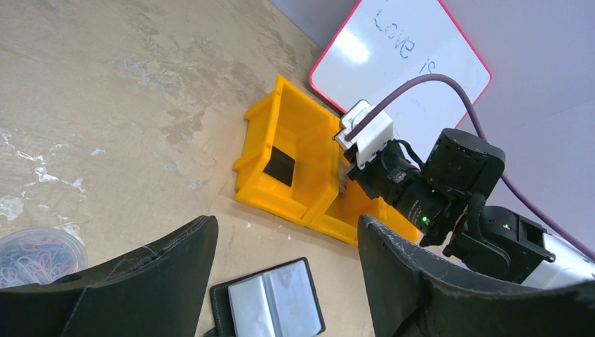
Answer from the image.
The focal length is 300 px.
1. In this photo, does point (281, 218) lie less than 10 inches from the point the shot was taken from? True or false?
False
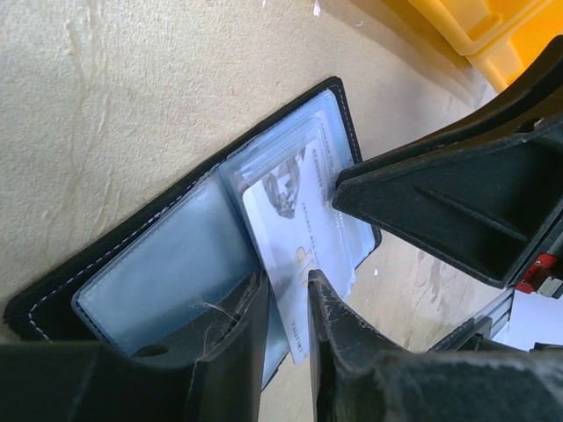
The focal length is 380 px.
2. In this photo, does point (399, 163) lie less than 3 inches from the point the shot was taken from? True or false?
False
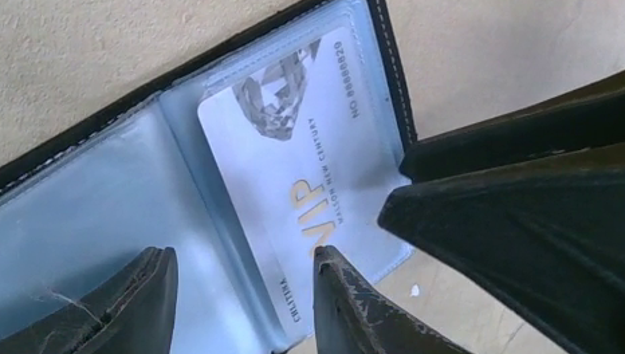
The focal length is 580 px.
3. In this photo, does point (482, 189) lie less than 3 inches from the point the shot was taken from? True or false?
False
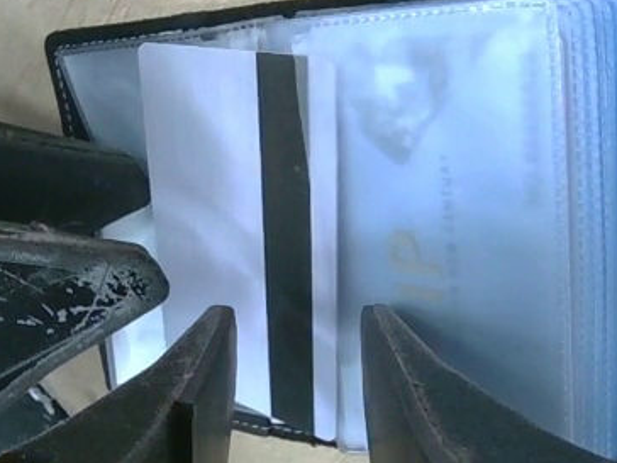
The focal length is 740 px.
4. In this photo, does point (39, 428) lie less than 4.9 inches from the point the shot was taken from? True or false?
False
